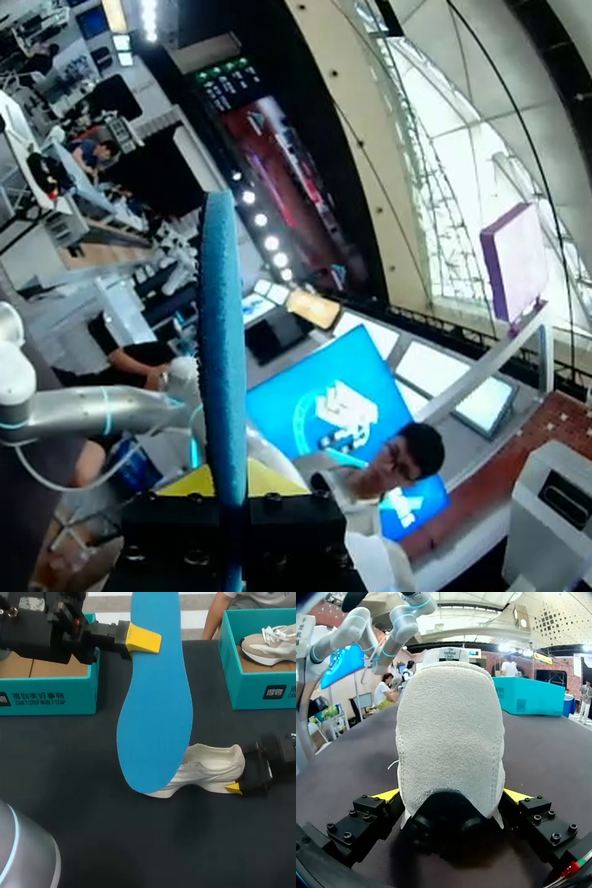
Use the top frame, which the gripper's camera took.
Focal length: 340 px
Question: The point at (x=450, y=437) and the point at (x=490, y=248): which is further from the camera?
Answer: the point at (x=450, y=437)

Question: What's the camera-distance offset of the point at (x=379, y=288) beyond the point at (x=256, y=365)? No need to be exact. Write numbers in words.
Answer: one hundred six centimetres

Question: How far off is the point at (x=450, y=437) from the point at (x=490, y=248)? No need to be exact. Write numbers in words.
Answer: one hundred fifty-three centimetres

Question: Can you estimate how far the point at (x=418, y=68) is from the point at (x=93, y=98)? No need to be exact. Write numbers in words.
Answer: six hundred thirty-five centimetres

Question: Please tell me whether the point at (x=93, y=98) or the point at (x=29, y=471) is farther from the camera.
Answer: the point at (x=93, y=98)

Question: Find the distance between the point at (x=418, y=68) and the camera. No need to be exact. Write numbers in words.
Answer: four hundred fifty-seven centimetres

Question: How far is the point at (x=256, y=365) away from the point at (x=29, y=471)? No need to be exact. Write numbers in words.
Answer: five hundred thirty-eight centimetres

